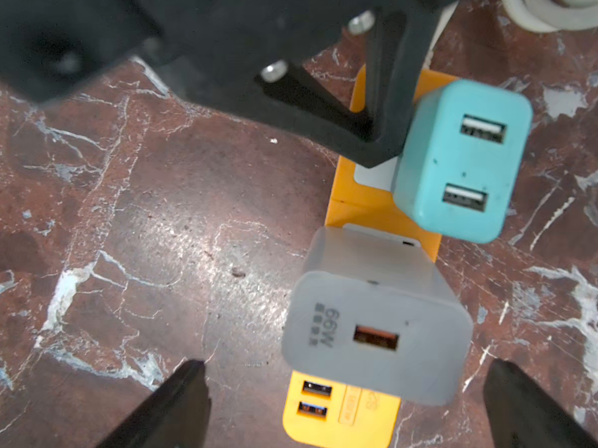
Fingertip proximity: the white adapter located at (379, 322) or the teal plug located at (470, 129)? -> The white adapter.
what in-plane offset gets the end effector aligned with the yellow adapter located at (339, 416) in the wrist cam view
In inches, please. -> Left 0.2in; down 2.5in.
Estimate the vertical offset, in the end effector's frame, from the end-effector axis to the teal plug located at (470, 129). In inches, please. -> Up 2.3in.
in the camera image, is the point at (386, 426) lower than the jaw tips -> Yes.
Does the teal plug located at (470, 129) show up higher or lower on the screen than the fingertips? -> Higher.
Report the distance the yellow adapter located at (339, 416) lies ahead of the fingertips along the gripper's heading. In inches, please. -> ~1.1in.
